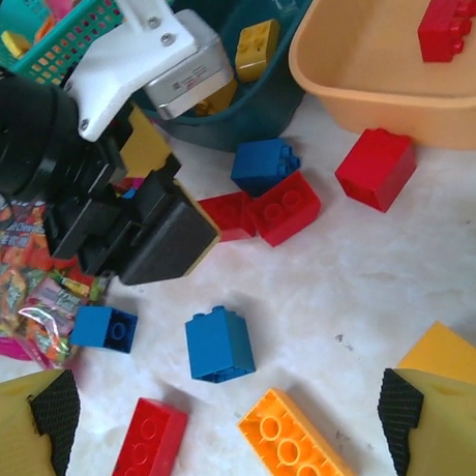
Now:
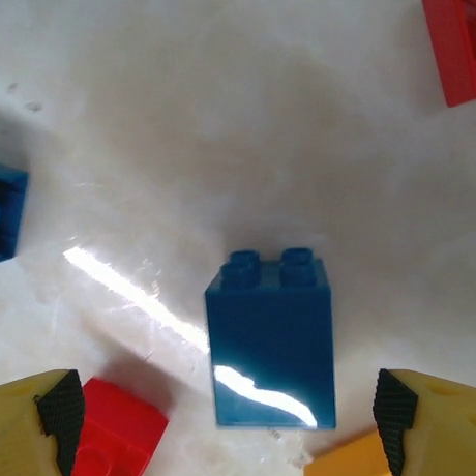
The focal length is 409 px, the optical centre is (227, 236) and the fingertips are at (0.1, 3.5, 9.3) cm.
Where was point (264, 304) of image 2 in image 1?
[204, 322]
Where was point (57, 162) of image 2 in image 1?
[148, 309]
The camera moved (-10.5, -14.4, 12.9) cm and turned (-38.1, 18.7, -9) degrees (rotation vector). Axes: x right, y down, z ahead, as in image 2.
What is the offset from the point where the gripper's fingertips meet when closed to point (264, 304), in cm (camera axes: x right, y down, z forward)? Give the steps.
Same point in image 1: (204, 322)
Lens distortion: small
Corrected for the turn = (204, 322) rotated by (38.1, -18.7, 9) degrees = (56, 9)
Disparity in y = 9 - 304 = -295 px
Pixels from centre = 9 - 236 = -227 px
Depth = (focal length * move down - pixels from centre * move ahead) / disparity = (409 * (-14.4) - (-227) * 12.9) / (-295) = (-5889.6 - (-2928.3)) / (-295) = -2961.3 / (-295) = 10.0 cm
Right of the camera = (x - centre x) * depth / focal length = (264 - 227) * 10.0 / 409 = 0.9 cm
Down from the camera = (y - centre y) * depth / focal length = (304 - 236) * 10.0 / 409 = 1.7 cm
From the fingertips = (right, down, depth) - fingertips = (0.9, 1.7, 10.0) - (0.1, 3.5, 9.3) = (0.8, -1.8, 0.7) cm
Between the fingers? maybe
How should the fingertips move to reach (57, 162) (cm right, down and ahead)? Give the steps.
Same point in image 1: (148, 309)
Lens distortion: small
Corrected for the turn = (148, 309) rotated by (38.1, -18.7, 9) degrees = (-22, -26)
Disparity in y = -26 - 162 = -188 px
Pixels from centre = -26 - 236 = -262 px
Depth = (focal length * move down - pixels from centre * move ahead) / disparity = (409 * (-14.4) - (-262) * 12.9) / (-188) = (-5889.6 - (-3379.8)) / (-188) = -2509.8 / (-188) = 13.4 cm
Right of the camera = (x - centre x) * depth / focal length = (57 - 227) * 13.4 / 409 = -5.6 cm
Down from the camera = (y - centre y) * depth / focal length = (162 - 236) * 13.4 / 409 = -2.4 cm
From the fingertips = (right, down, depth) - fingertips = (-5.6, -2.4, 13.4) - (0.1, 3.5, 9.3) = (-5.7, -5.9, 4.1) cm
Between the fingers? no
